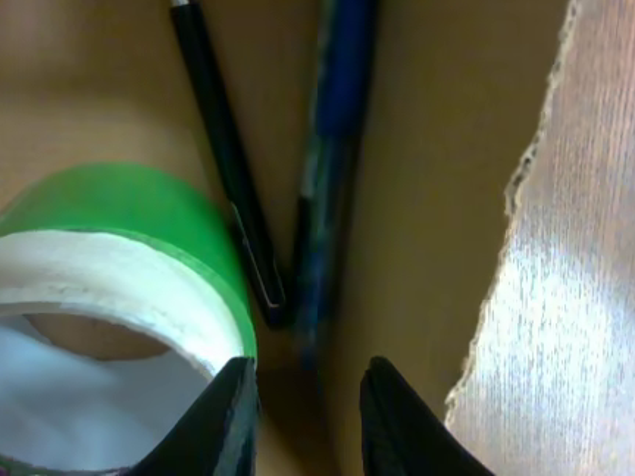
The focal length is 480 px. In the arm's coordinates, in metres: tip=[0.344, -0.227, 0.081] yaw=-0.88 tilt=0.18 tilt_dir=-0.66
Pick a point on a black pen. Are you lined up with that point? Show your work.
Black pen: at (256, 249)
Spot straight below the gripper: (274, 206)
Gap right in the picture ≈ -0.008 m
Gap up in the picture ≈ -0.014 m
Picture right, in the arm's axes = (cos(yaw), sin(yaw)) = (cos(-0.88), sin(-0.88)) = (0.637, -0.771)
Picture up, in the arm's axes = (-sin(yaw), cos(yaw)) = (0.771, 0.637)
Move = gap right × picture right + gap up × picture up = -0.008 × (0.637, -0.771) + (-0.014) × (0.771, 0.637) = (-0.016, -0.003) m
Goal = tip + move = (0.344, -0.227) + (-0.016, -0.003) = (0.328, -0.230) m
Distance to move = √((-0.016)² + (-0.003)²) = 0.016 m
Lined up (within 0.02 m)? 0.016 < 0.02, so yes
